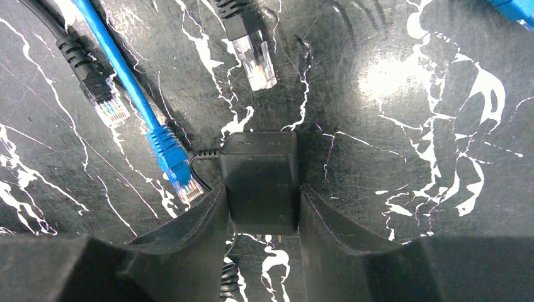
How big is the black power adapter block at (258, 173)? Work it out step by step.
Physical size ≈ 5.2 cm
Opposite edges: (258, 132), (260, 234)
Size in pixels = √((260 − 258)² + (234 − 132)²) = 102 px
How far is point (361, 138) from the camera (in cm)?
13.6
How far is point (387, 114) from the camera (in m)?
0.128
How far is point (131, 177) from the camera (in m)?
0.174
